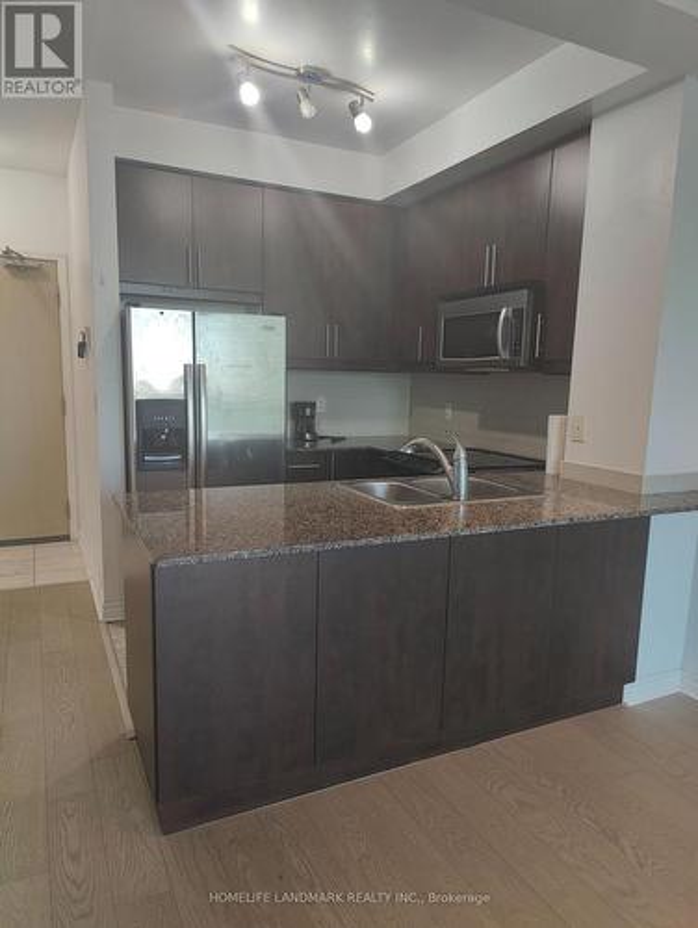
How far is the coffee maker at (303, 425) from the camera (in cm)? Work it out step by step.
Edge pixels: (303, 400), (304, 445)
Physical size ≈ 30.2 cm
Size in pixels = √((304 - 303)² + (445 - 400)²) = 45 px
Focal length ≈ 620 px
Distance = focal length · physical size / size in pixels = 620 · 30.2 / 45 = 416.1 cm
